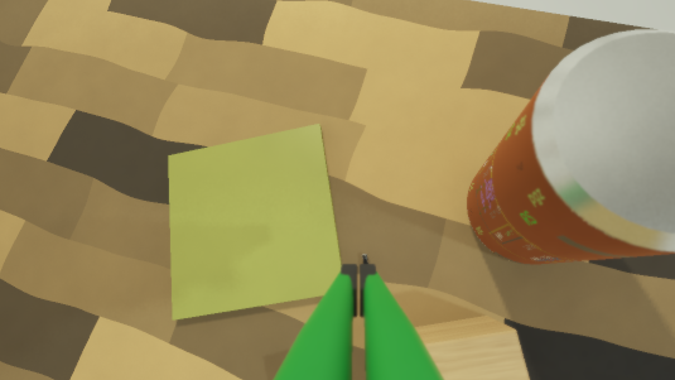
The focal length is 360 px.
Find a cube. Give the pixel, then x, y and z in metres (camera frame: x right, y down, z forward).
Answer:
[481, 364], at (0.059, 0.071, 0.146)

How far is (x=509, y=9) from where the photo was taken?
0.788 feet

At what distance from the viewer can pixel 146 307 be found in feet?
0.778

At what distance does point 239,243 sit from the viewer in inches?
9.11

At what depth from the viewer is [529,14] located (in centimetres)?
23.7

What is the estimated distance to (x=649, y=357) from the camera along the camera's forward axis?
182 mm

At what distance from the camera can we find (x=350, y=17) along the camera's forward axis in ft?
0.856

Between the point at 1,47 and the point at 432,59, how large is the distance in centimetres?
36.0

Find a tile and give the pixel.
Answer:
(251, 224)

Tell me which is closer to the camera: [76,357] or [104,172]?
[76,357]

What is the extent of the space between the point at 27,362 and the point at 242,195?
17.8 centimetres

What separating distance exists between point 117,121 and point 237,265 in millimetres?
150

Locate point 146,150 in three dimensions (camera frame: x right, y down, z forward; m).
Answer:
(-0.138, -0.029, 0.265)

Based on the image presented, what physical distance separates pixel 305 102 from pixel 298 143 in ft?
0.105

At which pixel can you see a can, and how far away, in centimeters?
(625, 155), 9.3 centimeters

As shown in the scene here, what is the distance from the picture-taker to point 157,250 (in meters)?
0.245

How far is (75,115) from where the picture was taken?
11.16 inches

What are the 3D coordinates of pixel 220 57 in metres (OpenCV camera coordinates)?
(-0.088, -0.101, 0.273)
